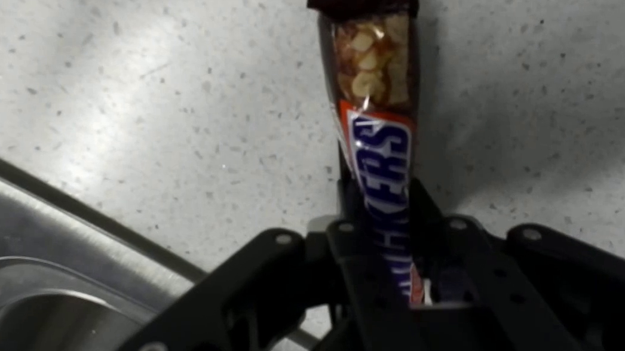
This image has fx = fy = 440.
Depth reading at pixel (618,49)? Answer: approx. 14.7 cm
How far off is the snack bar located at (383,140) from whoever took this picture? Answer: approx. 13.4 cm
Q: distance between the snack bar located at (383,140) and pixel (480,157)? Answer: approx. 5.2 cm
